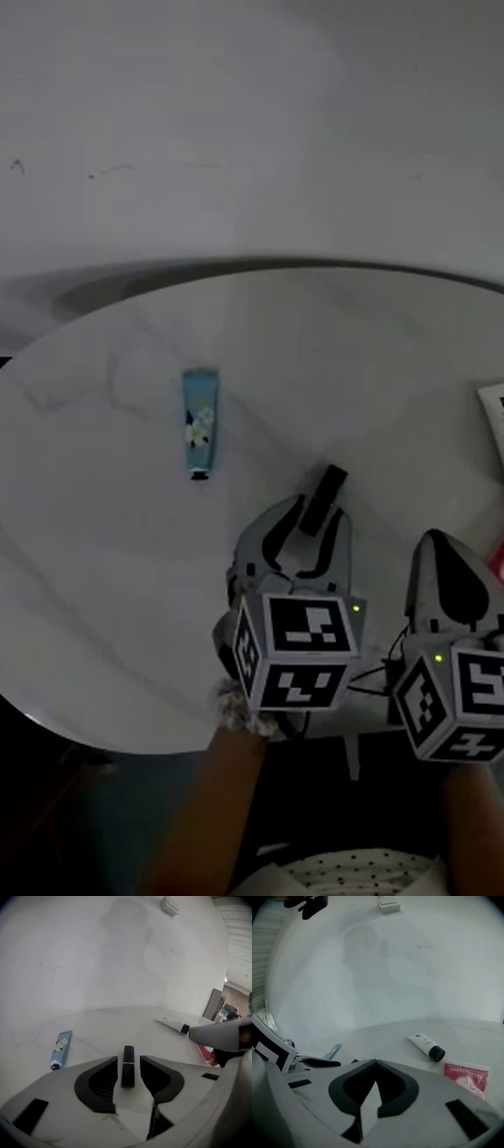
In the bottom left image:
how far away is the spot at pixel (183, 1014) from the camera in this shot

around 364 mm

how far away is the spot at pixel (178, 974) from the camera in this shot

around 331 mm

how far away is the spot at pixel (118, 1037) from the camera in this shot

around 182 mm

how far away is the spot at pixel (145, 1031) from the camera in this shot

around 210 mm

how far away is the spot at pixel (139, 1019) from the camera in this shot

around 260 mm

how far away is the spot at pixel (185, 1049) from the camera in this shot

around 162 mm

